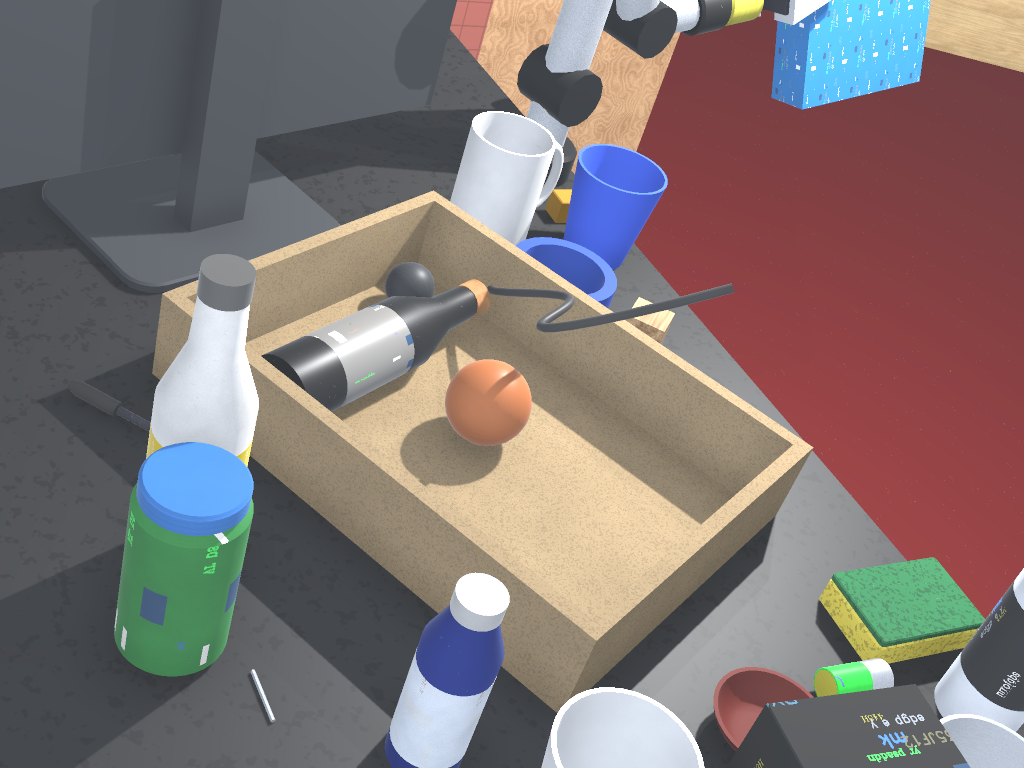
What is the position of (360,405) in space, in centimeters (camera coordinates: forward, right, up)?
(99.8, -11.7, -1.7)

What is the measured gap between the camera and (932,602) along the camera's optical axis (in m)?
0.958

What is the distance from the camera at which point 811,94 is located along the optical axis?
157.0 cm

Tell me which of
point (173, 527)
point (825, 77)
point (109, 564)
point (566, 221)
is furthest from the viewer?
point (825, 77)

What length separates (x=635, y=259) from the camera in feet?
4.229

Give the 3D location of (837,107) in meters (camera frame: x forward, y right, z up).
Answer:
(3.656, 0.923, 0.784)

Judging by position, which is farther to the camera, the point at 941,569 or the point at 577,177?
the point at 577,177

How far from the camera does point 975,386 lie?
2.670 meters

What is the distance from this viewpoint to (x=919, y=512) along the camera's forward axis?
2282mm

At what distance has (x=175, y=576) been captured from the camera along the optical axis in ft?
2.314

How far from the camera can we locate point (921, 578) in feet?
3.203

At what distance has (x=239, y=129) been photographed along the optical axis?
1070mm

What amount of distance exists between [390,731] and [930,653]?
1.406 ft

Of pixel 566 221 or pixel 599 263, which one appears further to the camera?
pixel 566 221

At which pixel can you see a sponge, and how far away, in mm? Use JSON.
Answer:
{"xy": [901, 610], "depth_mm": 942}

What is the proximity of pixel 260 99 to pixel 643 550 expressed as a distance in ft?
1.587

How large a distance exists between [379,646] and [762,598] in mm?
301

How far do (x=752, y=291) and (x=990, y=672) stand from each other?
190.3 centimetres

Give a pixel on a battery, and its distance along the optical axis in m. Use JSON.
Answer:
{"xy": [853, 677], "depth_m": 0.882}
